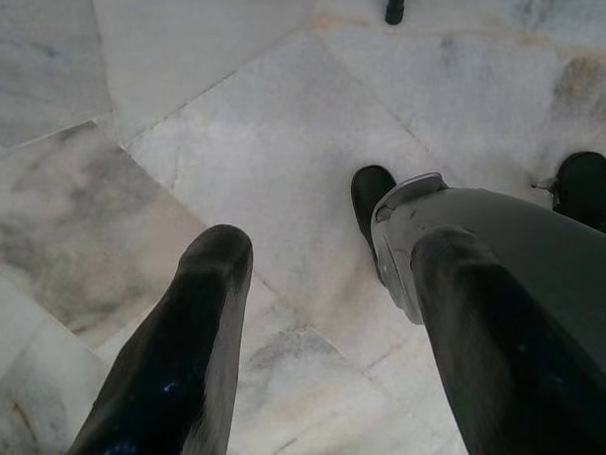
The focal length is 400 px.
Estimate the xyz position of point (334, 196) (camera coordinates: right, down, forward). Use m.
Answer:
(0.048, -0.046, 0.596)

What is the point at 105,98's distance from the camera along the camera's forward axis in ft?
1.912

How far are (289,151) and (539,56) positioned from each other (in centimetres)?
36.8

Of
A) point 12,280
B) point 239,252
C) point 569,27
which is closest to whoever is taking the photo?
point 239,252

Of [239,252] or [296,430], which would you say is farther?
[296,430]

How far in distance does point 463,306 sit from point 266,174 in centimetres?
52.9

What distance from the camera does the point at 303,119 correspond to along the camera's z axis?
1.885ft

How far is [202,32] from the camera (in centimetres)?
55.7

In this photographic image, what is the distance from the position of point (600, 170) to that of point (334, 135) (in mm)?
376

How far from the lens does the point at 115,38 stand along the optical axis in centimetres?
56.5

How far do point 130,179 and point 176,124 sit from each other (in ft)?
0.362

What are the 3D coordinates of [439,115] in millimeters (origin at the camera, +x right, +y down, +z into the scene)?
(195, -160, 568)

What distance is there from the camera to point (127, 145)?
1.950 feet

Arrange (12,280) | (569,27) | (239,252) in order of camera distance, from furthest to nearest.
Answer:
(12,280), (569,27), (239,252)

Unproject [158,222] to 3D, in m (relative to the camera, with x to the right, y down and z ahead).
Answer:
(-0.221, -0.008, 0.611)

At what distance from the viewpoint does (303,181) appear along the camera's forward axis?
0.593 metres

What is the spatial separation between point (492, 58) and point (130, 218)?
0.574 m

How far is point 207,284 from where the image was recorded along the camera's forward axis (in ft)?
0.234

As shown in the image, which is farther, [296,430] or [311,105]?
[296,430]

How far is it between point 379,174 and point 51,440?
742mm

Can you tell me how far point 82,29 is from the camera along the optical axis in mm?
566

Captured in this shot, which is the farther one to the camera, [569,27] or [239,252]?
[569,27]

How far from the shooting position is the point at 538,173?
0.574 meters
